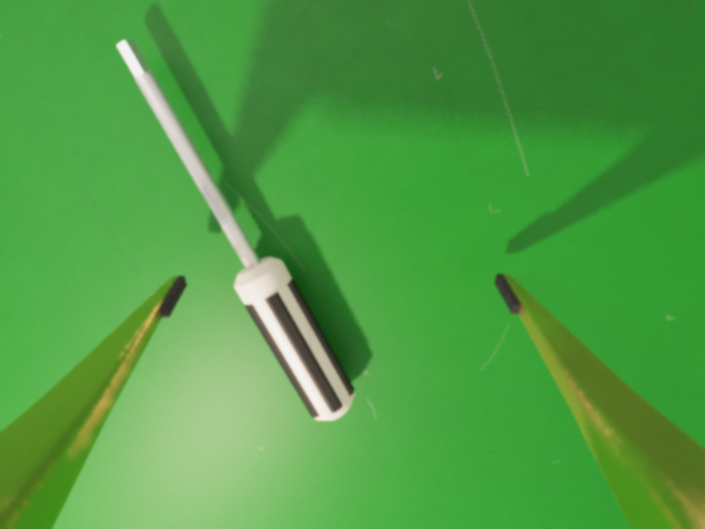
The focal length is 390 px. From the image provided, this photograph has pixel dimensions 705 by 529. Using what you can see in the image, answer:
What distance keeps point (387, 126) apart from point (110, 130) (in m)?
0.094

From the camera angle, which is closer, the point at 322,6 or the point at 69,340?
the point at 322,6

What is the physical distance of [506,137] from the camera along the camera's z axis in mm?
129

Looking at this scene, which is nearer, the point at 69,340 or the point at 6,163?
the point at 6,163

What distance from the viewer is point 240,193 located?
13.8cm

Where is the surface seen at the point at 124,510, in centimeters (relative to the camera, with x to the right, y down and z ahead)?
(-11.0, 11.8, 18.6)

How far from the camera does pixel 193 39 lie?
0.405 ft

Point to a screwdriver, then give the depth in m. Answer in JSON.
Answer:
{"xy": [260, 280], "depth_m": 0.127}

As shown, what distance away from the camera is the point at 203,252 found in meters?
0.145

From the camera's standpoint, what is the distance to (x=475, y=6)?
118 mm

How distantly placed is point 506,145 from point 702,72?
6.2 centimetres

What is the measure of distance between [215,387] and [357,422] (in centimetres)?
6.2

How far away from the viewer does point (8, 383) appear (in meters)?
0.166

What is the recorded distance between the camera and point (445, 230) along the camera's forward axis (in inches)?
5.48

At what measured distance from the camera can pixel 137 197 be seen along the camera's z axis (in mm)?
140

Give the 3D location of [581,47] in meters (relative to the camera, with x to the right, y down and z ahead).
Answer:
(0.071, -0.067, 0.120)

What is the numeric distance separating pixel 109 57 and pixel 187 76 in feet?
0.084
